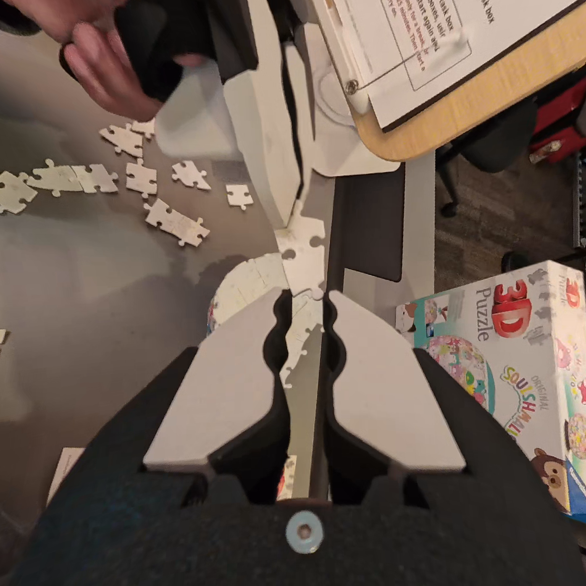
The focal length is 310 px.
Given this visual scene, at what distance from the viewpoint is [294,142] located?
0.149m

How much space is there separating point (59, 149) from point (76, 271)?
0.117 meters

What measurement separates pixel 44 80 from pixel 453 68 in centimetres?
37.0

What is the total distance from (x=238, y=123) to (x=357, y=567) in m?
0.136

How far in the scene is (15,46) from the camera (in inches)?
12.59

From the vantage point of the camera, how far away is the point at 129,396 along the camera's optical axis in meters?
0.280

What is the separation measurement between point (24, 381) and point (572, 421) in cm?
43.2

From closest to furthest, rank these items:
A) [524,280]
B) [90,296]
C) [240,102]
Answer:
1. [240,102]
2. [524,280]
3. [90,296]

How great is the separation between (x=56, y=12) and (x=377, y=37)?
0.241 meters

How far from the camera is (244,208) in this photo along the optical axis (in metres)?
0.367

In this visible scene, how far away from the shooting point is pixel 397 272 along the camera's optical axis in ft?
1.435

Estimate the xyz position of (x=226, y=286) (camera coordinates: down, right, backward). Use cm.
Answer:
(-0.3, -5.6, -26.7)

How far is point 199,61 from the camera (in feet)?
0.430

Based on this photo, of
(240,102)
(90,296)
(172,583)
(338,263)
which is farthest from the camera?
(338,263)

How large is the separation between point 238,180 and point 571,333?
28.0 cm

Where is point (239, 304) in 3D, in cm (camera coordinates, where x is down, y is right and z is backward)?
(1.2, -4.5, -26.5)

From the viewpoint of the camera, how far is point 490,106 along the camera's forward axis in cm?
25.2

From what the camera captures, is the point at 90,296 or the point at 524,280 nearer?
the point at 524,280

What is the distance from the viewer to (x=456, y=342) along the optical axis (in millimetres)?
313

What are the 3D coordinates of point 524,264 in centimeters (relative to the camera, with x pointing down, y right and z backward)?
(-15.0, 128.4, -165.6)

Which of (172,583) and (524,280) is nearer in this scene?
(172,583)

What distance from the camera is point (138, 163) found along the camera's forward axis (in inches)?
13.11
